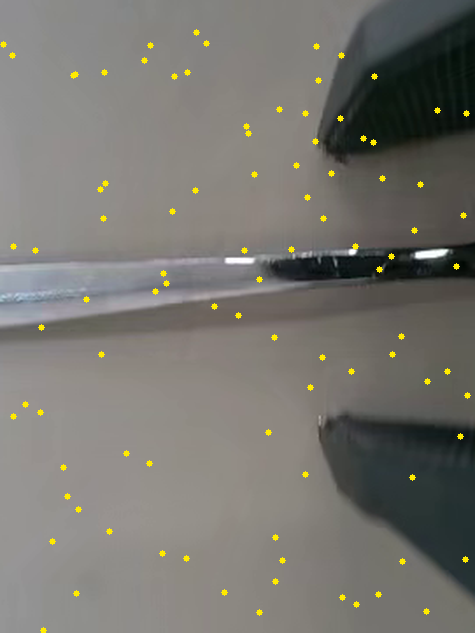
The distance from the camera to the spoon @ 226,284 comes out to 10.5 cm.
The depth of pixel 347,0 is 10.6 cm.
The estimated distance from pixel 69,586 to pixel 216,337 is 4.5 cm.
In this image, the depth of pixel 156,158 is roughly 10.8 cm.
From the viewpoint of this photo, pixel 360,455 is 8.4 cm away.
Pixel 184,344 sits 10.6 cm from the camera.
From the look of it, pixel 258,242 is 10.5 cm from the camera.
